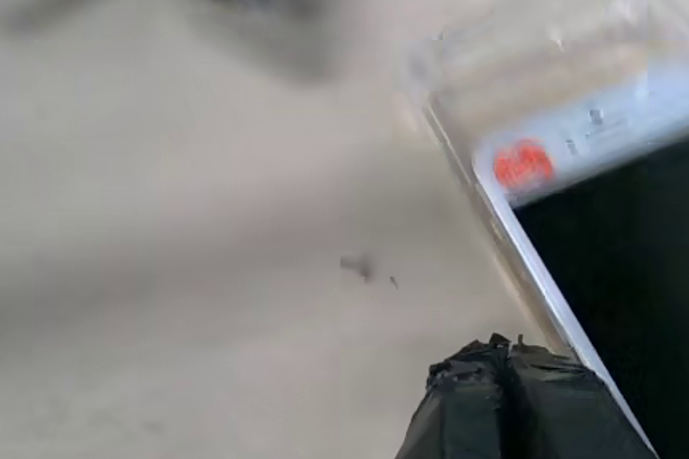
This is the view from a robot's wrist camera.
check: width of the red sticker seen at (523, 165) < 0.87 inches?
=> Yes.
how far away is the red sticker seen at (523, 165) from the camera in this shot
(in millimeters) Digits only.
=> 130
